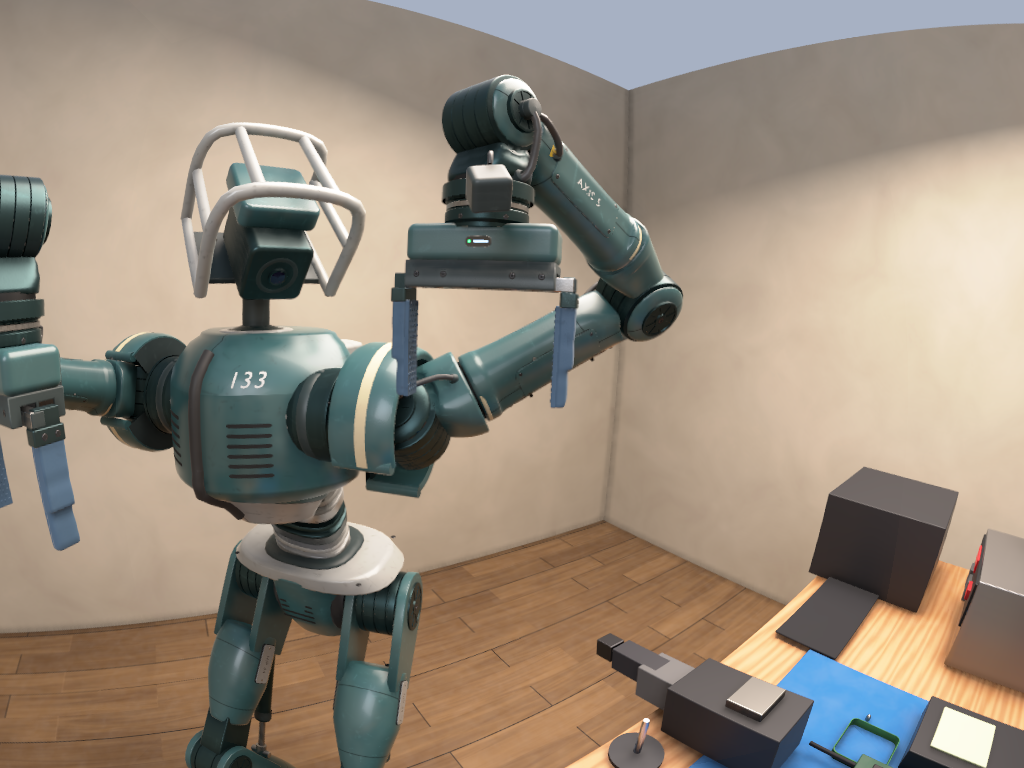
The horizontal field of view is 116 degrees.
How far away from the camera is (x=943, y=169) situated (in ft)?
4.079

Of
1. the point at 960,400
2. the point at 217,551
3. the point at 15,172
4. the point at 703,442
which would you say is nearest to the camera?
the point at 15,172

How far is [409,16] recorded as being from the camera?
5.578ft

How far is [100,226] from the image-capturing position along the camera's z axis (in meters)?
1.231

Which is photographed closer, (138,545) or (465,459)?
(138,545)

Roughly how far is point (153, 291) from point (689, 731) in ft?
6.046

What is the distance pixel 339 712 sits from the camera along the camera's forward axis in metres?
0.645

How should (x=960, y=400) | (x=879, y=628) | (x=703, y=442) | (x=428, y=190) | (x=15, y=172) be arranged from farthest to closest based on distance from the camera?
(x=703, y=442) → (x=428, y=190) → (x=960, y=400) → (x=15, y=172) → (x=879, y=628)

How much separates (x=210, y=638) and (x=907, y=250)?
2.986 meters

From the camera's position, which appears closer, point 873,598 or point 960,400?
point 873,598

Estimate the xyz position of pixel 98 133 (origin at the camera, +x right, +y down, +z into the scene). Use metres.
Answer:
(-1.399, -0.847, 1.148)

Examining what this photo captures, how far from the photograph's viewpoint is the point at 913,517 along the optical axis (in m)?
0.702

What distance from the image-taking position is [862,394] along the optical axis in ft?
5.354

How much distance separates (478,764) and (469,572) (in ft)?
3.676

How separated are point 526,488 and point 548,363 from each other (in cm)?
200.9

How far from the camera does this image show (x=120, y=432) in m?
0.566

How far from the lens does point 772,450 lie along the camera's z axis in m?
1.981

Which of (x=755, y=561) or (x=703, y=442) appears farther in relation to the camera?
(x=703, y=442)

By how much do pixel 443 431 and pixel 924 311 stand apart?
5.964 ft

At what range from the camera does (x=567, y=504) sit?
8.775ft

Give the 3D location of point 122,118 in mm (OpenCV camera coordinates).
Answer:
(-1328, -905, 1187)

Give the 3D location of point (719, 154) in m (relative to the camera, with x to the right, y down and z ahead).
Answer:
(0.976, -1.079, 2.066)

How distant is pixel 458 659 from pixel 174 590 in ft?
3.742
